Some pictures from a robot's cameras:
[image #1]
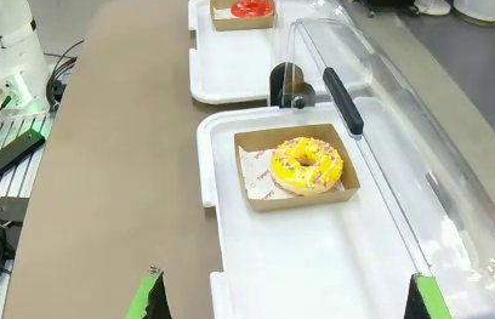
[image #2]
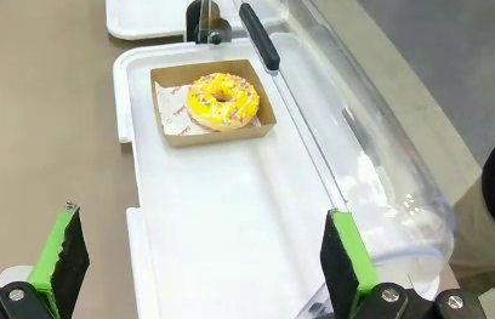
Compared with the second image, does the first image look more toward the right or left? Left.
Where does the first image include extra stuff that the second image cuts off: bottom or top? Top.
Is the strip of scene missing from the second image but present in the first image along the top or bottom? Top.
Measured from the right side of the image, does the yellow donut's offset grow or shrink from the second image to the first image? Shrink.
